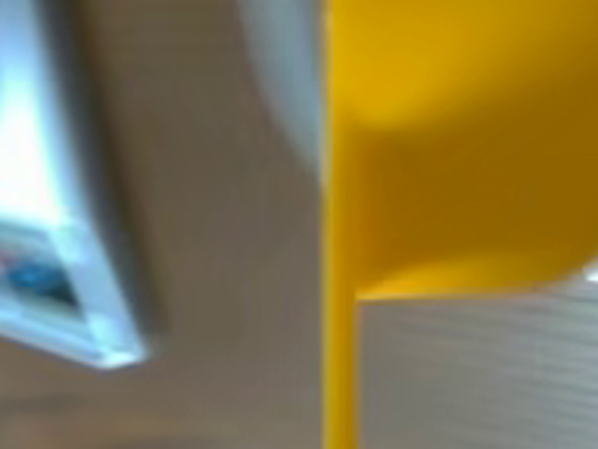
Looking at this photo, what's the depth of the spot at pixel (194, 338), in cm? 37.9 cm or so.
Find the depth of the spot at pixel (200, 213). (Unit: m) It's 0.344 m away.
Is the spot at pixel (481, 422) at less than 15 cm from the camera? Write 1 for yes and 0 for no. 0
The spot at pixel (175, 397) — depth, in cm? Somewhere near 40.7 cm.
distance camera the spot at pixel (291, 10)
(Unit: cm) Around 27.9 cm.
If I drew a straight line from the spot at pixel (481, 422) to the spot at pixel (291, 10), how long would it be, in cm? Looks like 13.2 cm.
